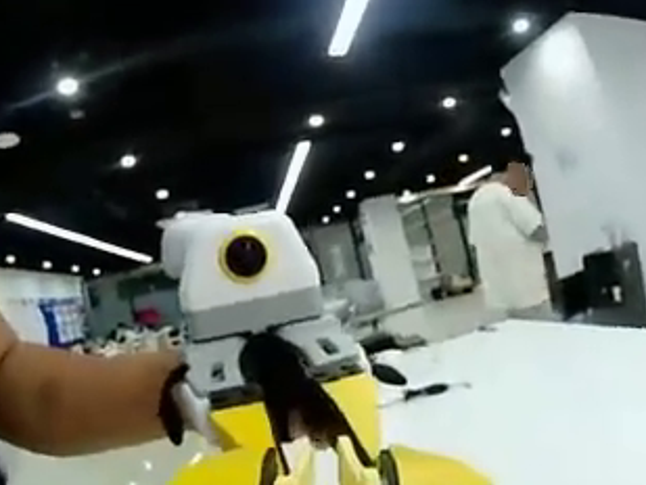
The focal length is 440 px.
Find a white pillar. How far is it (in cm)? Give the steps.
Position in the image: (379, 216)
Edges: (375, 200), (402, 305)
Span in pixels = √((402 − 375)² + (305 − 200)²) = 108 px
Real span ≈ 153.3 cm
Depth = focal length × real span / span in pixels = 440 × 153.3 / 108 = 624.6 cm
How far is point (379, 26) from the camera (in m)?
2.767
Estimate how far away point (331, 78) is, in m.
3.375
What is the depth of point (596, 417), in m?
0.754
